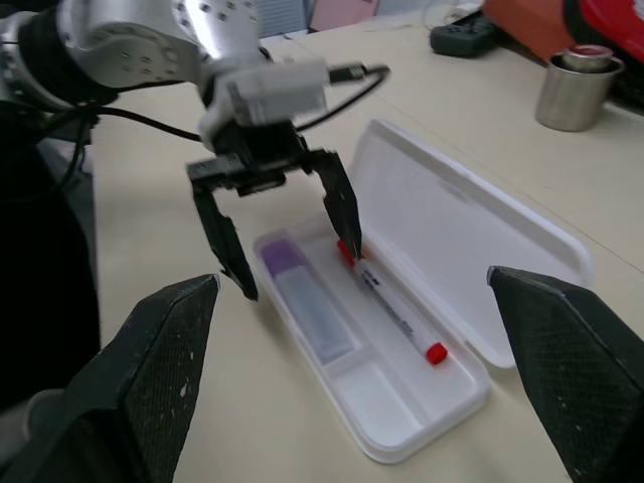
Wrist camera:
From the viewpoint of this photo, point (99, 49) is 246 mm away.
From the viewpoint of this photo, point (614, 265) is 309 mm away.
From the viewpoint of this photo, point (456, 400) is 235 mm away.
From the viewpoint of this photo, point (474, 399) is 234 mm away.
From the viewpoint of this photo, point (270, 252) is 329 mm away.
From the viewpoint of this photo, point (478, 22) is 667 mm away.
In this image, the depth of point (470, 462) is roughly 211 mm.
As the crow flies, point (478, 22) to point (470, 462) is 698 mm.
